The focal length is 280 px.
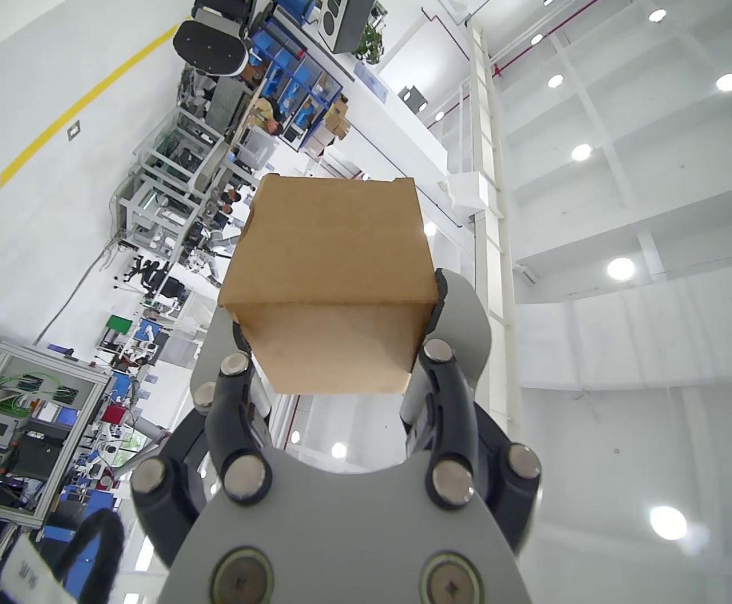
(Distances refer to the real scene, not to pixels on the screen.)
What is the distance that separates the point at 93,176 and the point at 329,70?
3.371 meters

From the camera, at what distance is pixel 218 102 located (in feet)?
10.530

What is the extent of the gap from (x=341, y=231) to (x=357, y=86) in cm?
497.3

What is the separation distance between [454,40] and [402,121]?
3.015 m

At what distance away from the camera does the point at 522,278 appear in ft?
14.528

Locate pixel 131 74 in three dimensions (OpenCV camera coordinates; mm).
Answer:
(-1665, -1707, 1961)

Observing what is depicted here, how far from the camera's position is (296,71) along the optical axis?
382.1cm

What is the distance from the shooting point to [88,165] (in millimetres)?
2148

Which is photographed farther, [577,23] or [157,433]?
[577,23]

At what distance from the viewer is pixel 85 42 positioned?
4.403 feet

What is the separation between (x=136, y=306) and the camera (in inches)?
239.86

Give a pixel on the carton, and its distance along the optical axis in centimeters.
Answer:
(325, 246), 11.3 centimeters

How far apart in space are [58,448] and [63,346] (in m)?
2.146

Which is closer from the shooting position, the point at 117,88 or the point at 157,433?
the point at 117,88

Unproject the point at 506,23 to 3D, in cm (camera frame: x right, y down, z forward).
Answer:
(337.1, -584.2, 526.7)

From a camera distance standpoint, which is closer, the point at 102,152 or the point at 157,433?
the point at 102,152

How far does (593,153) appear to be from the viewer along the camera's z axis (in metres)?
3.829

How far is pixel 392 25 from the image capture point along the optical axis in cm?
511.1
